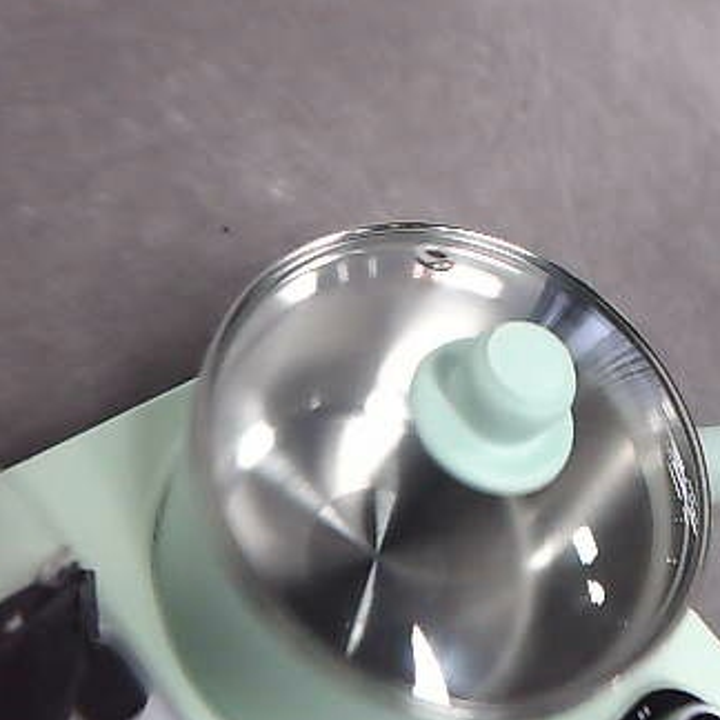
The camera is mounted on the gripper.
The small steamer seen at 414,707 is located 6 inches from the end effector's fingertips.
